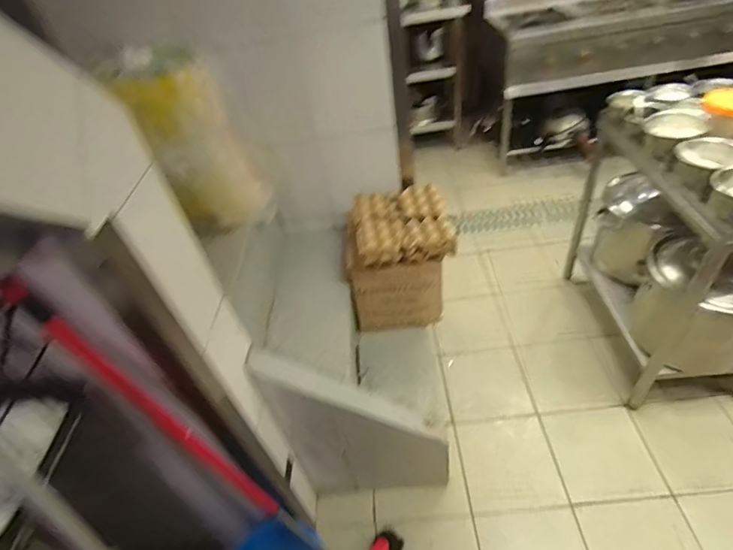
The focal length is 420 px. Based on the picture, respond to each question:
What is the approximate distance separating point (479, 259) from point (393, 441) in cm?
110.1

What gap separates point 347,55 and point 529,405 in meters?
1.330

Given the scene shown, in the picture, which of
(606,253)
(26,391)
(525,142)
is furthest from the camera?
(525,142)

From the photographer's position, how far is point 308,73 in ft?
4.092

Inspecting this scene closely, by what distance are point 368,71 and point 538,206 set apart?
4.974 feet

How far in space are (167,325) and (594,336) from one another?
5.277 feet

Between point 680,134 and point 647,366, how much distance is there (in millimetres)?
722

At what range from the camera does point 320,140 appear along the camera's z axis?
1.362 m

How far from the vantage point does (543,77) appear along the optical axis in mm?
2249

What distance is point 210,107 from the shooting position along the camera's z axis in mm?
1074

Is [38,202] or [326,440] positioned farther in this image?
[326,440]

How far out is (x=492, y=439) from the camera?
1.495 meters

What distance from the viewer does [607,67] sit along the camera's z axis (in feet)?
7.167

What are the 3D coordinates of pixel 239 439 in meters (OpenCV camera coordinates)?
(-0.314, 0.409, 1.053)

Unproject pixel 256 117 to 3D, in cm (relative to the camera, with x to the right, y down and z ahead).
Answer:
(-30.8, -44.1, 118.8)

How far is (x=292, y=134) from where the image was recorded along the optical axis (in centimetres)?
128.9

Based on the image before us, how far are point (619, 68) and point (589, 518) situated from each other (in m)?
2.143

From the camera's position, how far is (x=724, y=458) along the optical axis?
1311 mm

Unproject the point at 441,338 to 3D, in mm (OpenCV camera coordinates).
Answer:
(322, 271, 1810)

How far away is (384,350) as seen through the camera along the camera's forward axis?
1428 millimetres

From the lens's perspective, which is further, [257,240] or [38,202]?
[257,240]

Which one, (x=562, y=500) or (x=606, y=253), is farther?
(x=606, y=253)

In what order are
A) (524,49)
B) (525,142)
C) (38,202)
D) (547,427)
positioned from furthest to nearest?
(525,142)
(524,49)
(547,427)
(38,202)
